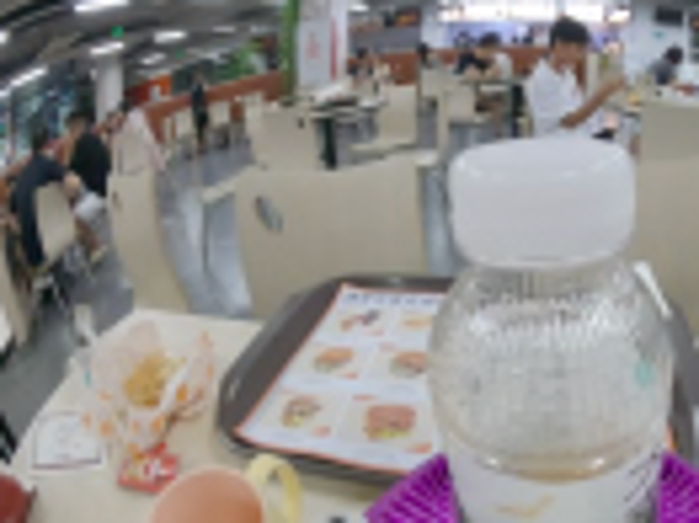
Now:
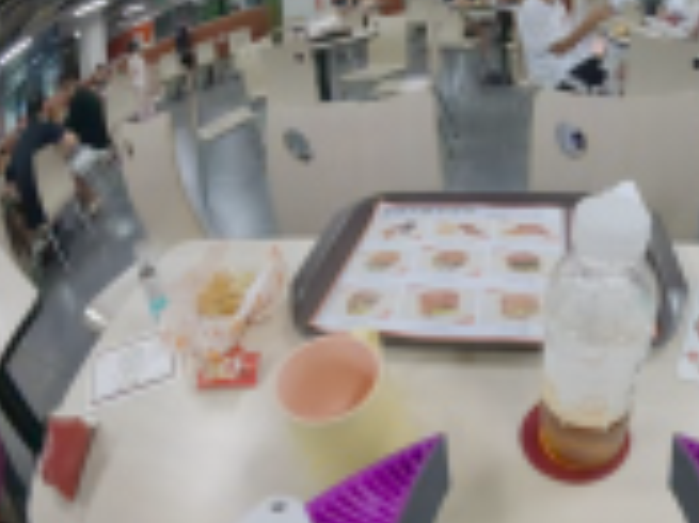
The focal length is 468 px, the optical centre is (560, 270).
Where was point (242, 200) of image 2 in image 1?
[240, 267]
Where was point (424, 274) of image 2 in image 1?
[377, 382]
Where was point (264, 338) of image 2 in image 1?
[188, 440]
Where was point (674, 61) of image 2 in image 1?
[690, 127]
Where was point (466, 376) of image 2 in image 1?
out of view
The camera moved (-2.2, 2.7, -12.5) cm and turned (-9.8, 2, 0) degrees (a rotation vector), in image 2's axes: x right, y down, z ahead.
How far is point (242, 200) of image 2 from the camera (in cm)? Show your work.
Match in image 1: (240, 267)
Lens distortion: too large to triangulate
Estimated depth ≈ 239.3 cm
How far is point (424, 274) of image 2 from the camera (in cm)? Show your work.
Match in image 1: (377, 382)
Lens distortion: too large to triangulate
Estimated depth ≈ 51.7 cm
